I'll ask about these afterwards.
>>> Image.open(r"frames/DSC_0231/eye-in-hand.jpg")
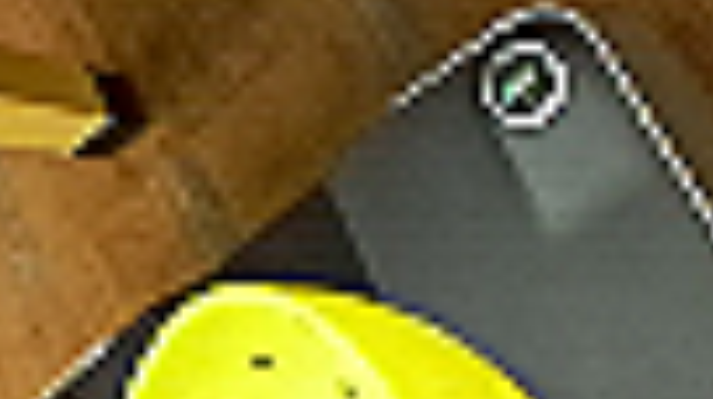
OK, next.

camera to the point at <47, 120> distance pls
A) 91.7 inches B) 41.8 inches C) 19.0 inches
B) 41.8 inches

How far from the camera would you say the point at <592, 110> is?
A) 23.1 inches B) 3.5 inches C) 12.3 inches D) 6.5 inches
A) 23.1 inches

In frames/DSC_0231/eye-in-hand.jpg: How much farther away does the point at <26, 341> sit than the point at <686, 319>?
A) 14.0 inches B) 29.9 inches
B) 29.9 inches

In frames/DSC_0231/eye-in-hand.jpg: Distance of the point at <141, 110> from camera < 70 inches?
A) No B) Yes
B) Yes

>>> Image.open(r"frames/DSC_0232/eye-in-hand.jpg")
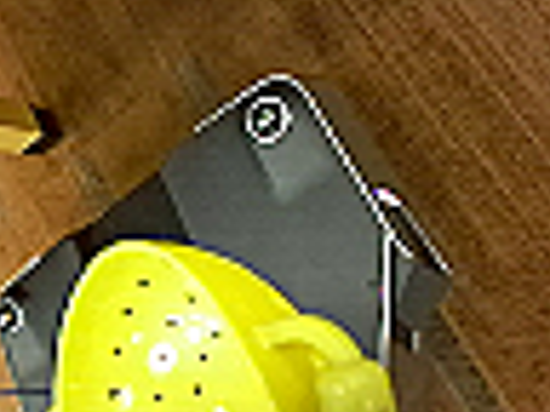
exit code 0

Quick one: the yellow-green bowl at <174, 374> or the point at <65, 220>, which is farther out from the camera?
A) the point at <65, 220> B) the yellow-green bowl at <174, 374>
A) the point at <65, 220>

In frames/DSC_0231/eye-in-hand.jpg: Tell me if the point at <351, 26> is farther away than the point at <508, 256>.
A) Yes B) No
A) Yes

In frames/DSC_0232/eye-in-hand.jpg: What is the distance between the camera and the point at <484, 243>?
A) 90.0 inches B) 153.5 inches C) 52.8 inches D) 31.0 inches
D) 31.0 inches

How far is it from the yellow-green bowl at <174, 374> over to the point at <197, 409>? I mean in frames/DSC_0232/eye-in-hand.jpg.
0.6 inches

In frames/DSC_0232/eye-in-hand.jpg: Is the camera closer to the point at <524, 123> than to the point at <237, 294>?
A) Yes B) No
B) No

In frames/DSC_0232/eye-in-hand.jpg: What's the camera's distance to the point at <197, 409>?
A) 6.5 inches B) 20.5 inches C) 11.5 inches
A) 6.5 inches

